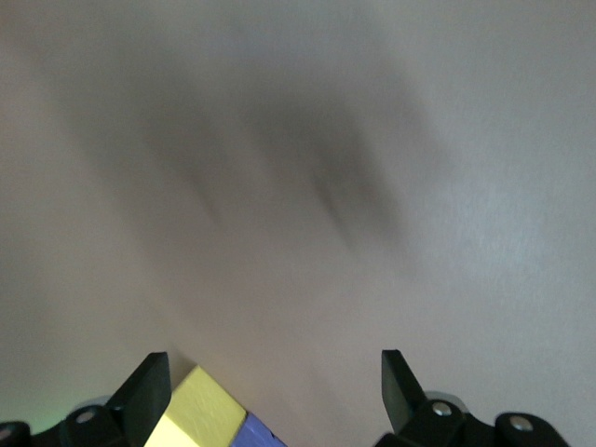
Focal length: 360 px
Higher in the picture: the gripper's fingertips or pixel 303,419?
the gripper's fingertips
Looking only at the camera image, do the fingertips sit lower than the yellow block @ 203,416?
no
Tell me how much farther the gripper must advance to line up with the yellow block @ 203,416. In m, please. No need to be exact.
0.11
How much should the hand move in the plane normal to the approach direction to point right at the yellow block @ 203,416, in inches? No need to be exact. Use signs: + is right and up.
-3, -4
